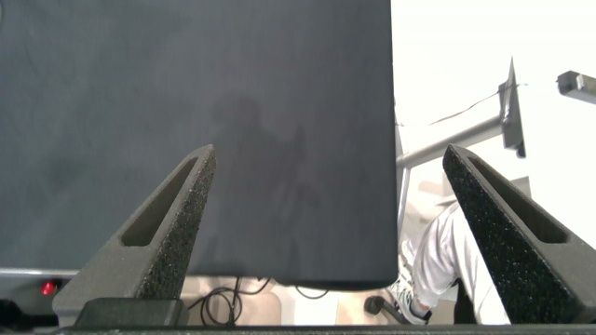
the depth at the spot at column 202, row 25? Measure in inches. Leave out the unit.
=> 16.9
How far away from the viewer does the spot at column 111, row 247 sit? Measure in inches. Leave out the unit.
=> 3.0
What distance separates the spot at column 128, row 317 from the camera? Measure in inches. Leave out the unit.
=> 2.3
